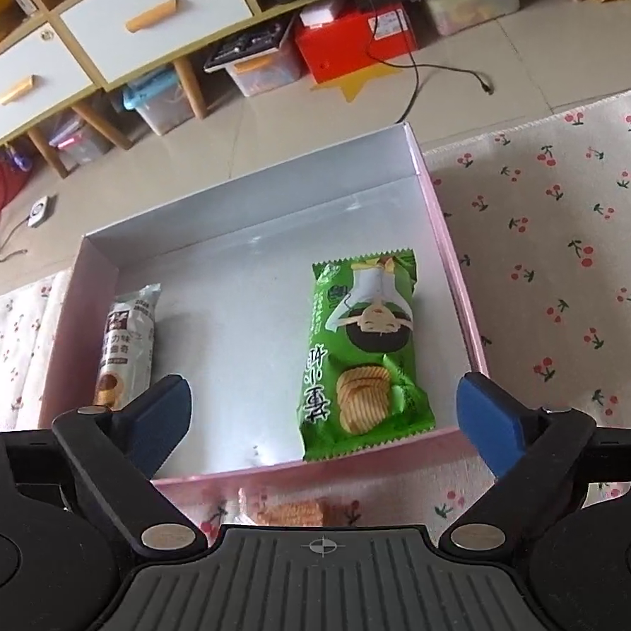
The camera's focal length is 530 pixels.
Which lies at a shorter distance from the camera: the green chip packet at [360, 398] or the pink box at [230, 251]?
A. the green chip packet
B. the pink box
A
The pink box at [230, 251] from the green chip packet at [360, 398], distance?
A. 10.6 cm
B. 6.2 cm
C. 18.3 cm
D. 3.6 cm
C
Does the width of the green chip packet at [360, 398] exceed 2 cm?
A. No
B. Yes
B
